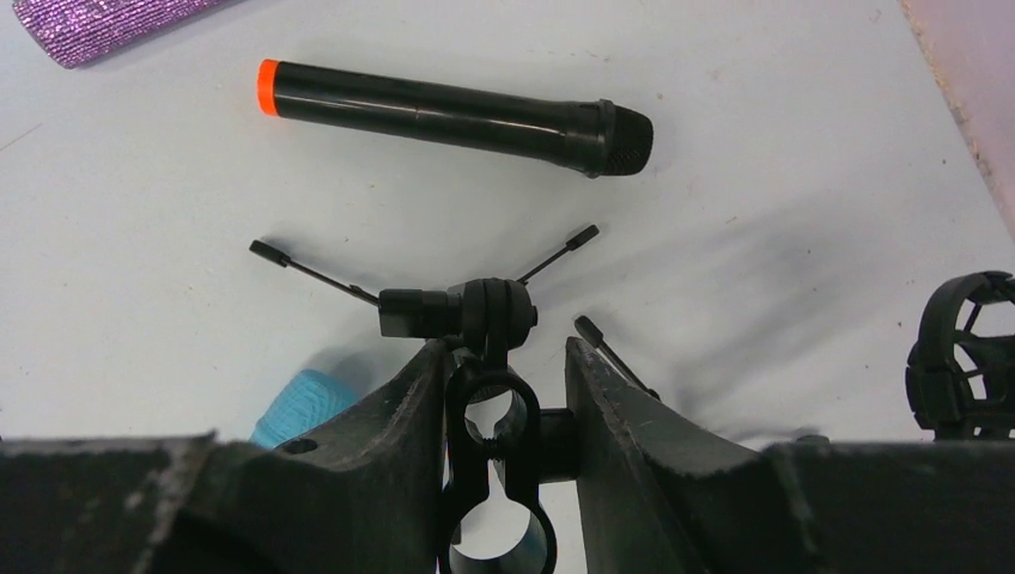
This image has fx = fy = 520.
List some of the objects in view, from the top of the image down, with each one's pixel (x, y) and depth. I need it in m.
black microphone: [595, 139], 0.317 m
black tripod: [532, 446], 0.123 m

